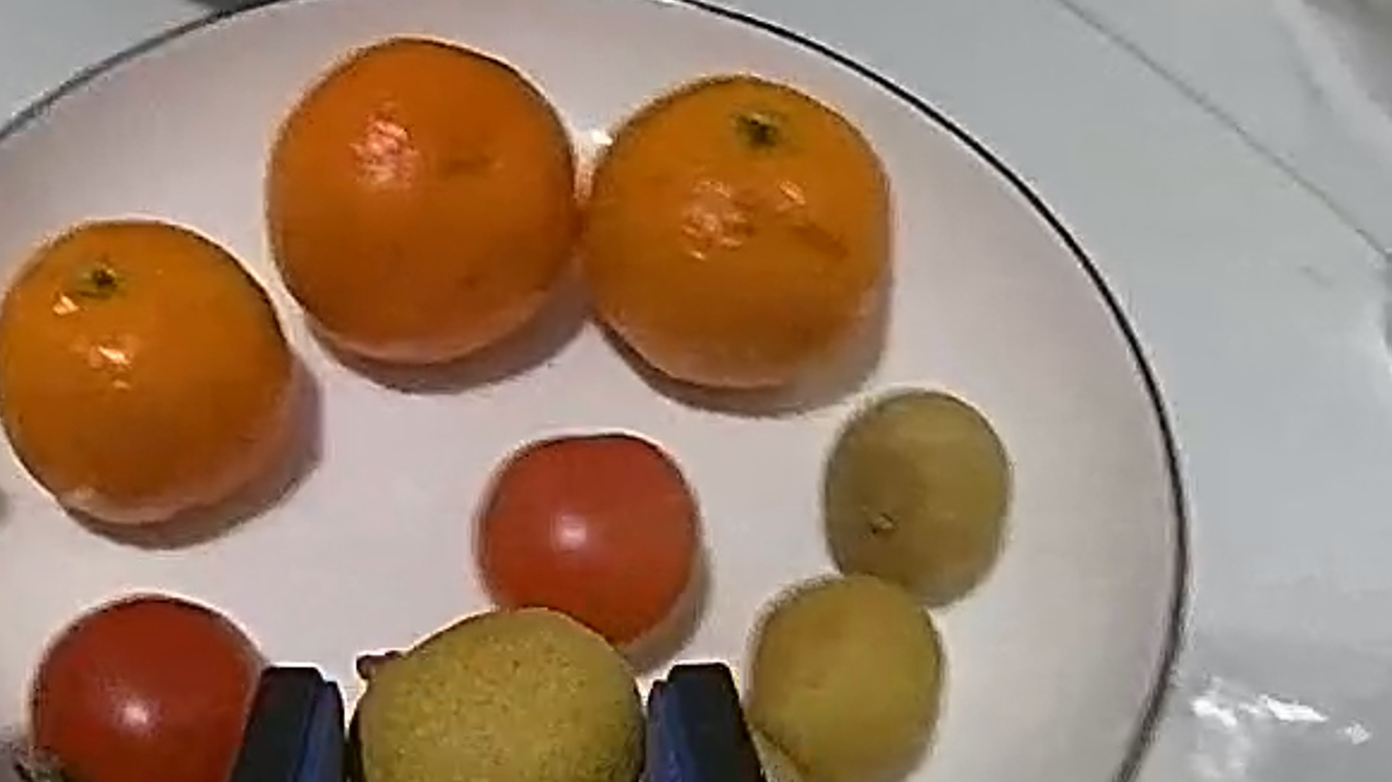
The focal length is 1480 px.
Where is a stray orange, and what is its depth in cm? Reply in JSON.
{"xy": [144, 369], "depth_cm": 17.6}
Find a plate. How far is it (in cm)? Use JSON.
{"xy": [1060, 651], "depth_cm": 17.0}
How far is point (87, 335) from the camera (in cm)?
17.6
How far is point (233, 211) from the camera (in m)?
0.23
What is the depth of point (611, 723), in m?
0.12
